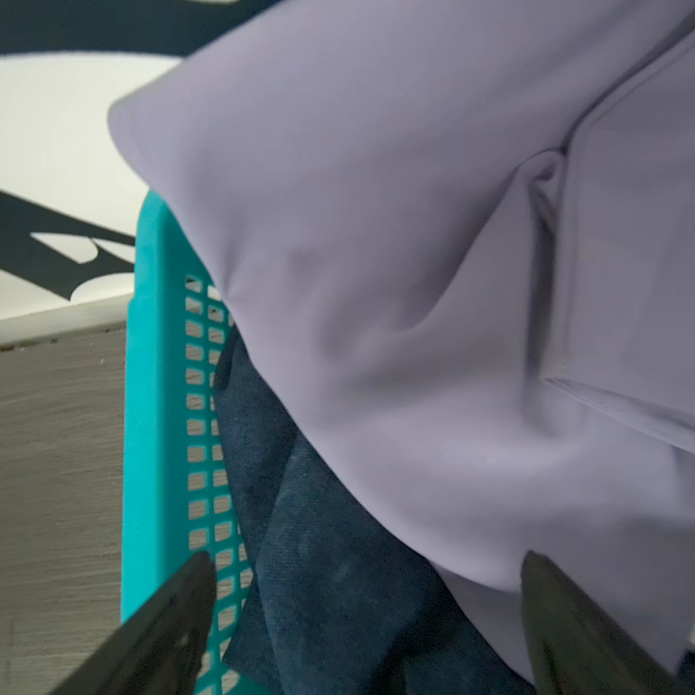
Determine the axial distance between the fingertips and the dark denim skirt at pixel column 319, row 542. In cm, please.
4.5
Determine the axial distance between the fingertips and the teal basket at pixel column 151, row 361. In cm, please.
8.0
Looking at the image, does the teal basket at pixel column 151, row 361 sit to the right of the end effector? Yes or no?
No
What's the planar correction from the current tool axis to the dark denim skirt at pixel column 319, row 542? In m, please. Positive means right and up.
-0.019, -0.046
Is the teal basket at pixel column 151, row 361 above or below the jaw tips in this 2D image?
Above
